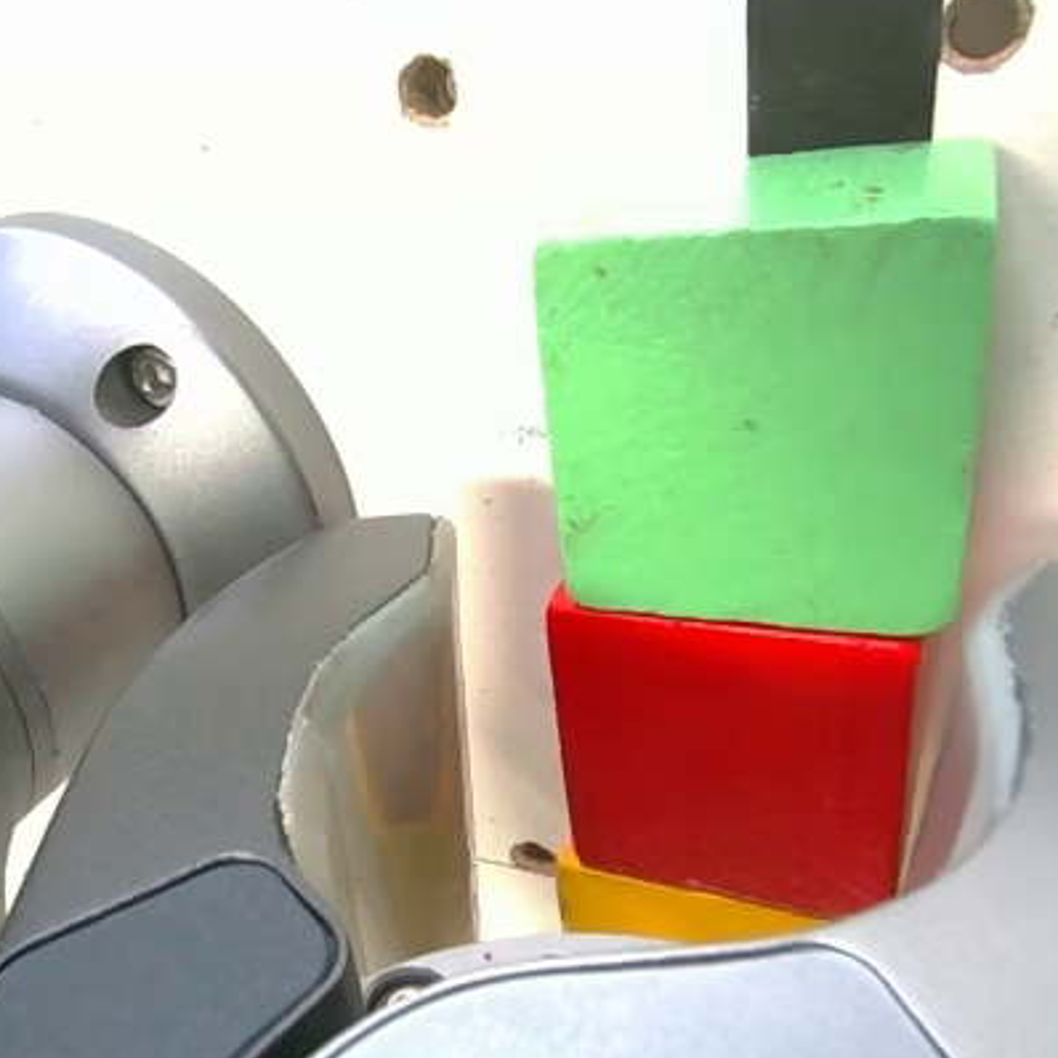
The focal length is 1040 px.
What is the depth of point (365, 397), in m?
0.163
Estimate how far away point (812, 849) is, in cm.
12.0
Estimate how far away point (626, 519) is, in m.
0.110
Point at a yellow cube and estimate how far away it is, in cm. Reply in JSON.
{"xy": [681, 907], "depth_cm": 13.2}
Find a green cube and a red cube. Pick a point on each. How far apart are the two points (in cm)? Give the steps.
Green cube: pixel (772, 394), depth ≈ 9.7 cm
Red cube: pixel (735, 740), depth ≈ 11.7 cm
Gap across the image ≈ 3.5 cm
Depth gap = 11.7 - 9.7 = 2.0 cm
Distance = sqrt(gap across the image^2 + depth gap^2) = sqrt(3.5^2 + 2.0^2) = 4.0 cm
